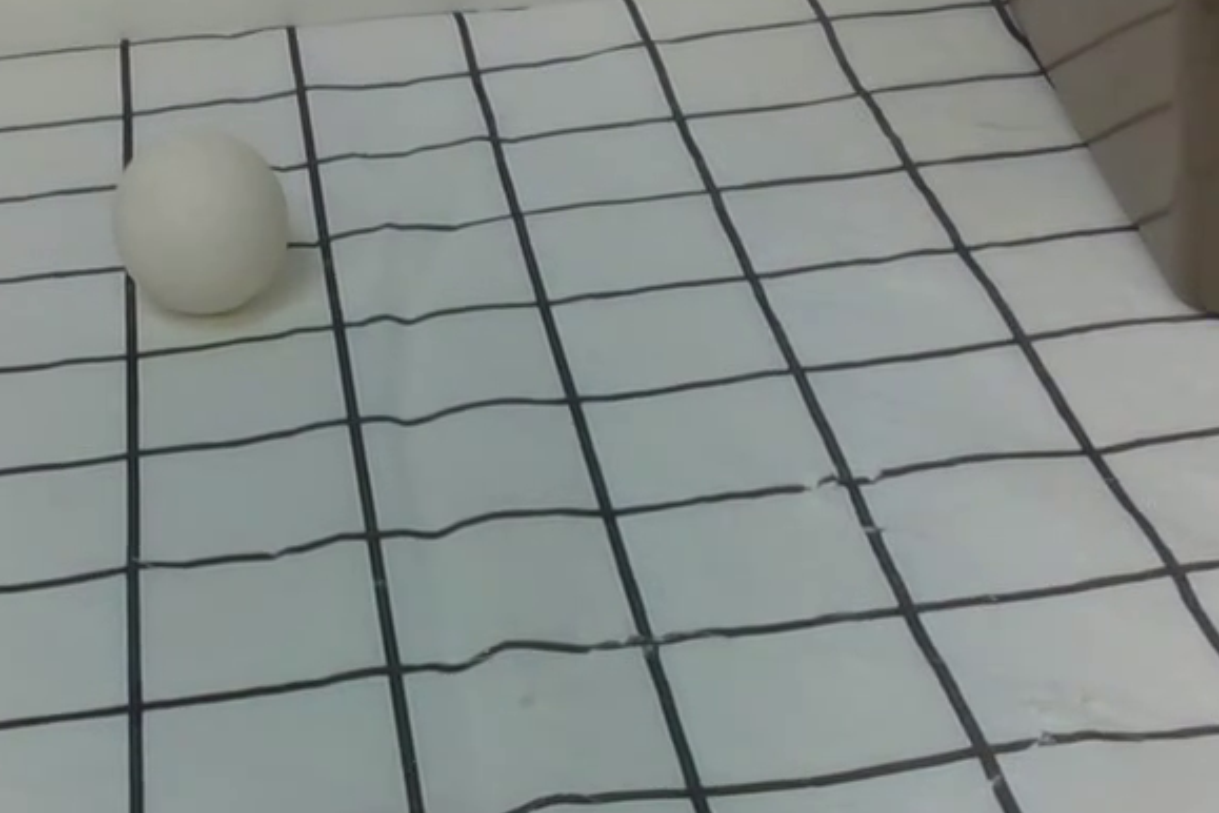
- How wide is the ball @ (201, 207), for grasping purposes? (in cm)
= 4
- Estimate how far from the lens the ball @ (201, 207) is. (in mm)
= 421
